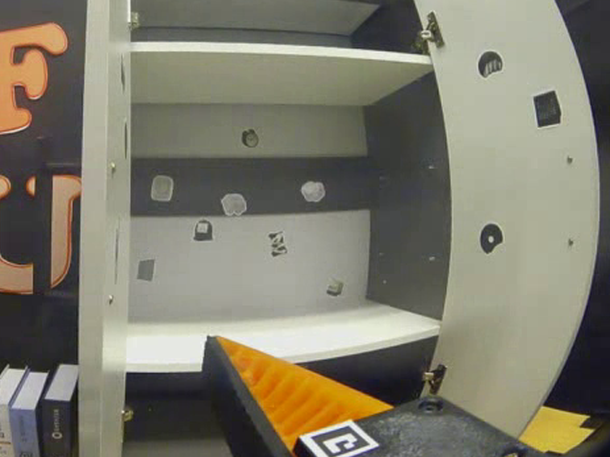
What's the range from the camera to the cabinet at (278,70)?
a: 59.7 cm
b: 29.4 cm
a: 59.7 cm
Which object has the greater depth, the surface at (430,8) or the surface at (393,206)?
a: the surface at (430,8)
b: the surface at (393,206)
b: the surface at (393,206)
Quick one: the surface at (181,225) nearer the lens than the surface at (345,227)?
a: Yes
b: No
a: Yes
